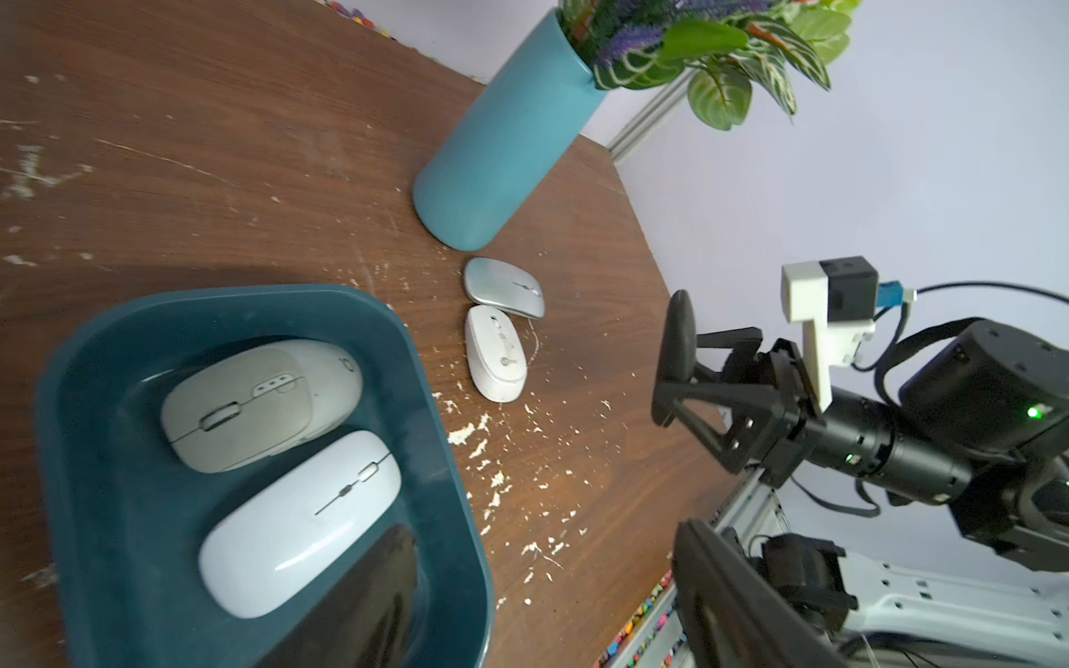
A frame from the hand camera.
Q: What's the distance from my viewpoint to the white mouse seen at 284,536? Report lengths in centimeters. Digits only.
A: 20.3
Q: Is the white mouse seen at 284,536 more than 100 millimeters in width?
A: No
